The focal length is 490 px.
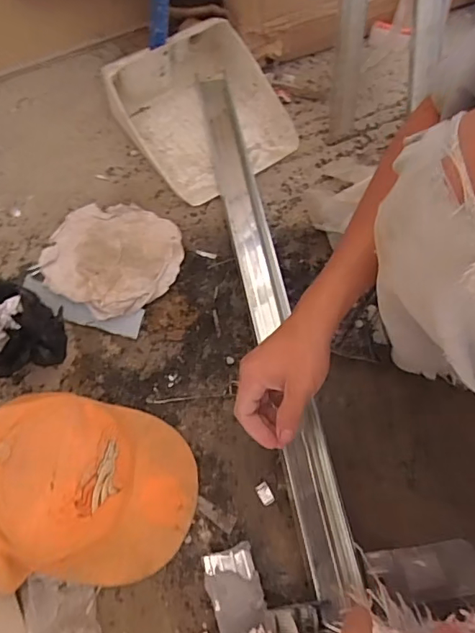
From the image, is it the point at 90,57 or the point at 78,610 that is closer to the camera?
the point at 78,610

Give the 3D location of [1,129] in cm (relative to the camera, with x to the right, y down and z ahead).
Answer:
(-36.4, -29.0, 71.6)

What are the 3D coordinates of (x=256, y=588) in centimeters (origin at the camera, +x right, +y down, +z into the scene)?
(1.7, 26.7, 49.9)

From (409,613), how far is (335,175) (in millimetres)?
532

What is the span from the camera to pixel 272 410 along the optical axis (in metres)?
0.498

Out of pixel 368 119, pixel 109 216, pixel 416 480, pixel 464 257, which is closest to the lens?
pixel 464 257

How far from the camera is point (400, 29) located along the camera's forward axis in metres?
0.802

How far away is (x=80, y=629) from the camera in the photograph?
47.7 cm

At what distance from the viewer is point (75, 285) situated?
23.44 inches

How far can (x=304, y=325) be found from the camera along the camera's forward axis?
0.445 m

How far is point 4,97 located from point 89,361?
470 millimetres

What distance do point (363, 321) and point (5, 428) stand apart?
408 mm

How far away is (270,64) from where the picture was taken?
30.14 inches

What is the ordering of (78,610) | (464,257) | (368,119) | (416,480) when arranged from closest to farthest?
(464,257) < (78,610) < (416,480) < (368,119)

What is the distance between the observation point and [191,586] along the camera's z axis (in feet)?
1.697

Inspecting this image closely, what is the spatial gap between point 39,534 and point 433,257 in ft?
1.337

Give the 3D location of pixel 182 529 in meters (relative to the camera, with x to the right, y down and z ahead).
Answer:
(-0.060, 0.224, 0.527)

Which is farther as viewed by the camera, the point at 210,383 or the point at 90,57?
the point at 90,57

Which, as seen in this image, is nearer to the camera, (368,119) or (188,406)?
(188,406)

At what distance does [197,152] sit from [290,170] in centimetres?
14.2

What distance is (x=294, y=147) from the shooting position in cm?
73.0

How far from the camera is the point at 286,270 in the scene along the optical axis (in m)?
0.665

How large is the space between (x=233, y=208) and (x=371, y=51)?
0.421 m
